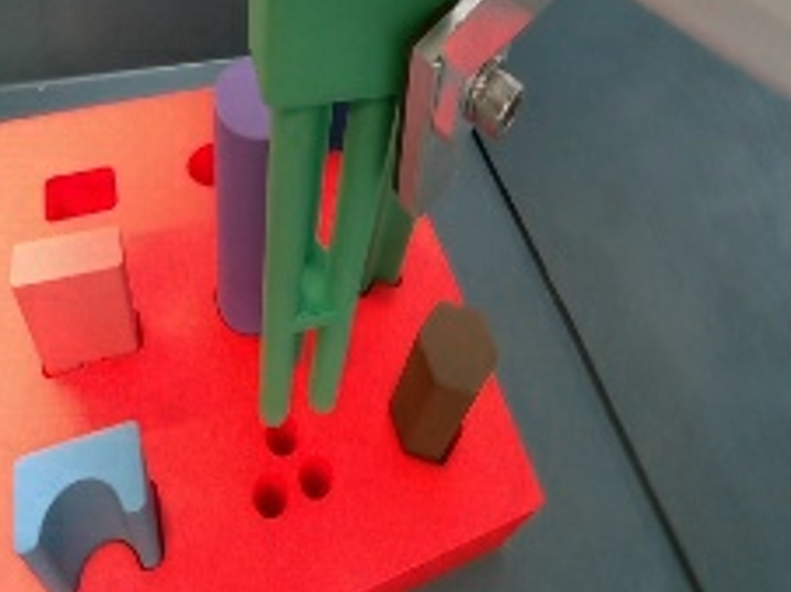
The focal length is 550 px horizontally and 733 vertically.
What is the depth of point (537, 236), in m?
0.378
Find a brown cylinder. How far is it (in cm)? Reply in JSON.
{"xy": [439, 383], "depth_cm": 21.0}
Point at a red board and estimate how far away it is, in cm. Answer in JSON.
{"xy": [1, 162], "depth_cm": 29.0}
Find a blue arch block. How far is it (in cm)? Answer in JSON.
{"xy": [92, 513], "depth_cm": 19.2}
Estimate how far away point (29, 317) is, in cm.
21.2
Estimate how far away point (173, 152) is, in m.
0.312
